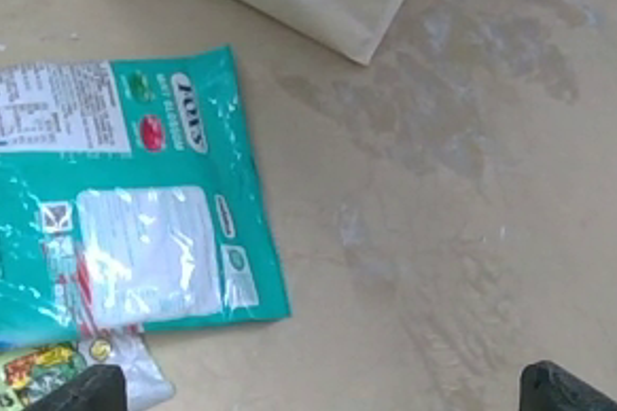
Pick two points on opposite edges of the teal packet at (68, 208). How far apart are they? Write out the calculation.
Actual size ≈ 12.2 cm
Opposite edges: (48, 65), (86, 335)
Apparent size = √((86 - 48)² + (335 - 65)²) = 273 px
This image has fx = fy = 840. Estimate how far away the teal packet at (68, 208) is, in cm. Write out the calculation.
Distance from the camera = focal length × actual size / apparent size = 840 × 12.2 / 273 = 37.5 cm
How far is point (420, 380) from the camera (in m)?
0.40
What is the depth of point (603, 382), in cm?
42.5
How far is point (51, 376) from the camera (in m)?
0.35
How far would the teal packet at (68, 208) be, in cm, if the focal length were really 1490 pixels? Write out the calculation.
Distance from the camera = focal length × actual size / apparent size = 1490 × 12.2 / 273 = 66.6 cm
